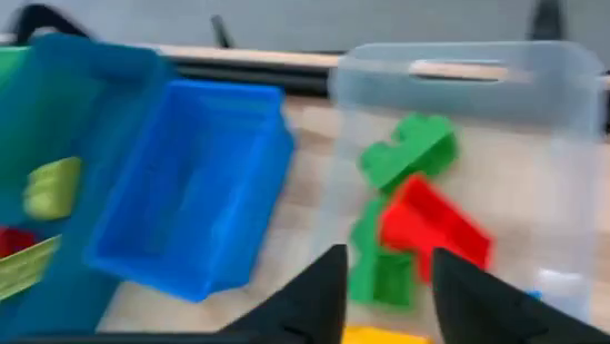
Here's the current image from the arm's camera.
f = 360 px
(1) Looking at this photo's reflection in a mirror, which side of the picture is the blue tray at (176,241) on, left or right?
Solution: Right
(2) Would turning the camera left reduce the error in centring the blue tray at (176,241)?
Solution: Yes
